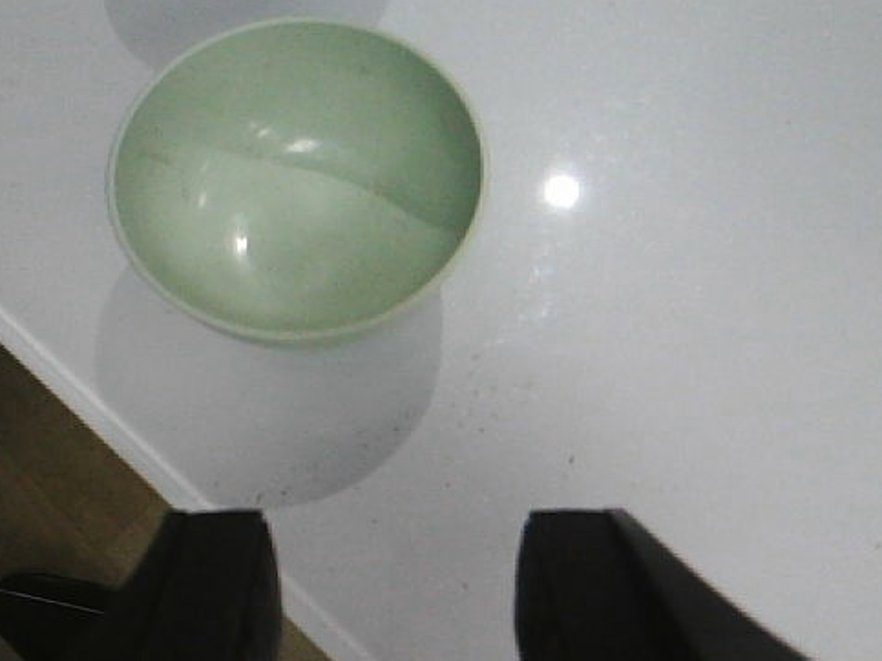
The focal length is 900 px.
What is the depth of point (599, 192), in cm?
38.2
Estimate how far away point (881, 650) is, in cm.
31.2
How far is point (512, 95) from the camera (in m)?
0.402
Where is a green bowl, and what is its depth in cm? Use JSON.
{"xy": [298, 167], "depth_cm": 36.5}
